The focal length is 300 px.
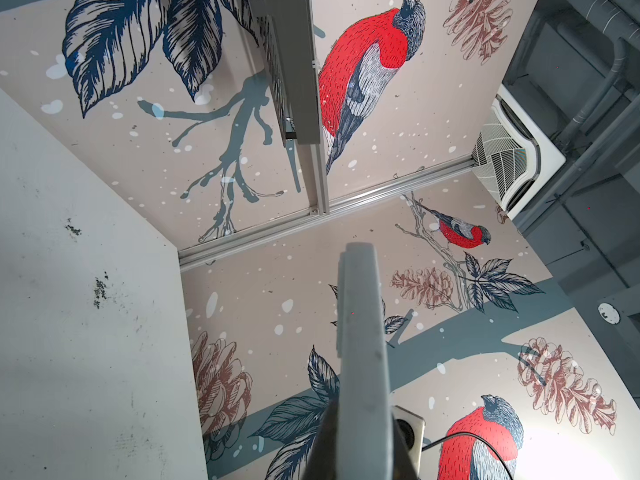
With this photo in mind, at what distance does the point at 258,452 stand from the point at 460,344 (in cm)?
52.4

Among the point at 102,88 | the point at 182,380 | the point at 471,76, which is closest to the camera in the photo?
the point at 102,88

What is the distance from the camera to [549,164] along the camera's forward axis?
185.8cm

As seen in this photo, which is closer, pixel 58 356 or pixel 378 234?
pixel 58 356

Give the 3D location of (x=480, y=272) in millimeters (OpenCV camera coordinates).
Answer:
(446, 85, 776)

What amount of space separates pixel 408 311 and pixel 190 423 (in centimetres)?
53.0

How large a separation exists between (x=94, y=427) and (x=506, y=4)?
961 mm

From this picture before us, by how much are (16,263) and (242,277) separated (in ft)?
1.66

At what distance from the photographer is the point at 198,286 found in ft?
2.83

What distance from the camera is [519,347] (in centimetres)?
68.2

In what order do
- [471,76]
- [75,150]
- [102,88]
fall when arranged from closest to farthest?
[102,88] → [75,150] → [471,76]

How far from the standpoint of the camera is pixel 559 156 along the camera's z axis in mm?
1778

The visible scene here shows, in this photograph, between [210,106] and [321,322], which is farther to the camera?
[321,322]

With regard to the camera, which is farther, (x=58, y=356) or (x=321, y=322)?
(x=321, y=322)

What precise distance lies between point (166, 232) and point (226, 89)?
0.40 meters

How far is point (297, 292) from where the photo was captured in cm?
82.0

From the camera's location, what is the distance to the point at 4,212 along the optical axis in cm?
38.4

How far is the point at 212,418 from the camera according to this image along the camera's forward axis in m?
0.72

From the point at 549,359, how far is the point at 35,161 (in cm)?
103.5

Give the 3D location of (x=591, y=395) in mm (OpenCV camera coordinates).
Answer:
(637, 342, 621)

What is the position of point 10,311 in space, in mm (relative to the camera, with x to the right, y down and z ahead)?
(-320, 70, 353)

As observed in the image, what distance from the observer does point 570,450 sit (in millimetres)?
590

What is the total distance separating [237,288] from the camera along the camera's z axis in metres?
0.85
